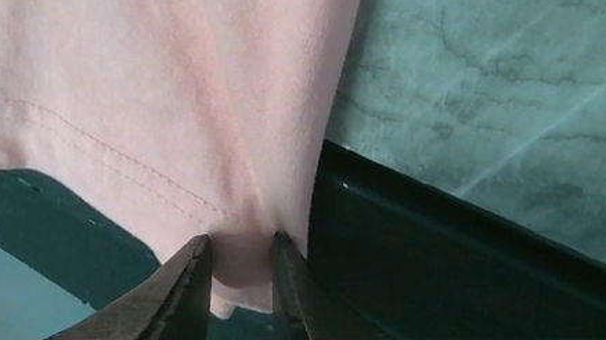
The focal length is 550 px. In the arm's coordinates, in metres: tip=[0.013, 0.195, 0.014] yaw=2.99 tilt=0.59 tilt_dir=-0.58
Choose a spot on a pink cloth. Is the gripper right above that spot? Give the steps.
Pink cloth: at (118, 25)
Spot straight below the gripper: (240, 249)
Offset right in the image ≈ -0.038 m
Offset up in the image ≈ 0.054 m
Image right, in the arm's axes = (cos(yaw), sin(yaw)) = (cos(2.99), sin(2.99)) = (-0.989, 0.151)
Image up, in the arm's axes = (-sin(yaw), cos(yaw)) = (-0.151, -0.989)
Move = offset right × image right + offset up × image up = -0.038 × (-0.989, 0.151) + 0.054 × (-0.151, -0.989) = (0.029, -0.059) m
Target = tip + move = (0.013, 0.195) + (0.029, -0.059) = (0.042, 0.136) m
Distance to move = √(0.029² + (-0.059)²) = 0.066 m
Lined up (within 0.02 m)? 0.066 ≥ 0.02, so no
